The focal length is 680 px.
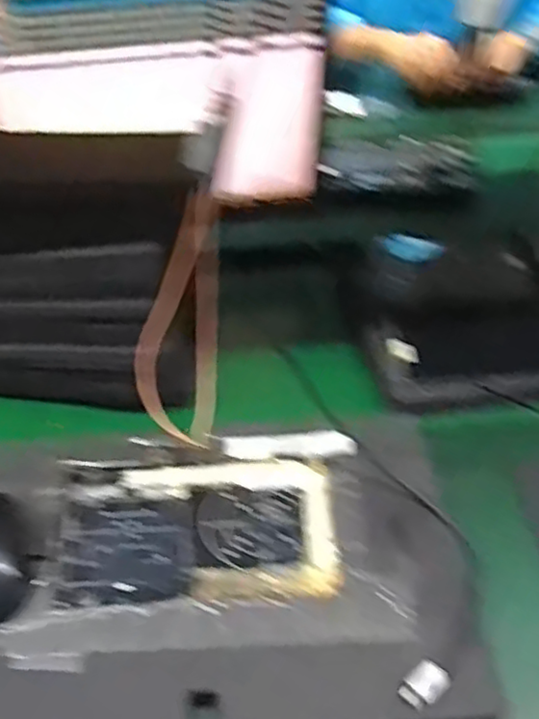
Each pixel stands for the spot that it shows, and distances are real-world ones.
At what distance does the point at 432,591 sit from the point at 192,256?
312 millimetres

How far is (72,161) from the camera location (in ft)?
2.128

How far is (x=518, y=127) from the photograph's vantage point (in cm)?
118.4

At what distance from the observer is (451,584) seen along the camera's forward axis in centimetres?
47.8

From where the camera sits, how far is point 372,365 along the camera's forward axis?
0.690 metres

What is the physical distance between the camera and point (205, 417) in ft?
1.962

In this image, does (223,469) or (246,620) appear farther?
(223,469)

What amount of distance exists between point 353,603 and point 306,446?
14.9 centimetres

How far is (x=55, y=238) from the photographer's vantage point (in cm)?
63.6

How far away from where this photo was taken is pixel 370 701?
418 mm

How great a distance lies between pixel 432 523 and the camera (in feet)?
1.708

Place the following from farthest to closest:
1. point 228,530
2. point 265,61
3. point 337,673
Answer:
point 265,61 → point 228,530 → point 337,673

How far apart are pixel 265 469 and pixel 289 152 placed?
0.394m

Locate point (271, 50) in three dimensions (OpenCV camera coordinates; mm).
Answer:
(0, -306, 721)

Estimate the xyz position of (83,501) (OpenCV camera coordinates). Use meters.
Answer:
(-0.150, 0.115, 0.529)

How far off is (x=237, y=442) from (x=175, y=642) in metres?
0.189

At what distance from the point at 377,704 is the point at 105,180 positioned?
483 mm

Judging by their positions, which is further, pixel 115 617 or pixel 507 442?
pixel 507 442

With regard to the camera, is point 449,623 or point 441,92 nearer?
point 449,623

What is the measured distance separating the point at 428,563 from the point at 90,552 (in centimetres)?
25.1

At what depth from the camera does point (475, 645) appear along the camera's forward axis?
445mm

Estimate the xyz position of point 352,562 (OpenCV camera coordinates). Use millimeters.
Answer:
(61, 150, 491)

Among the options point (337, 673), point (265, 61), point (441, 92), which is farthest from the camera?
point (441, 92)
